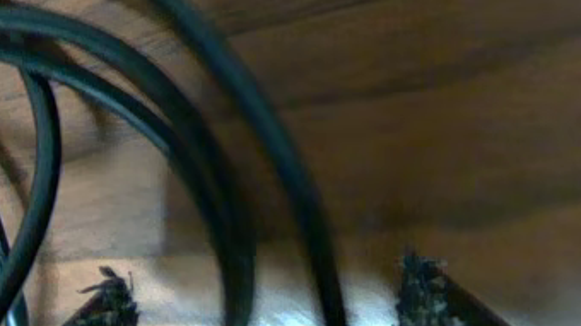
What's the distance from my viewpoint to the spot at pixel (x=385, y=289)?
Depth: 10.7 cm.

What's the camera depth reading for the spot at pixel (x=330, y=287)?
Looks like 10.7 cm.

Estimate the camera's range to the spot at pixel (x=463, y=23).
About 9.5 cm.

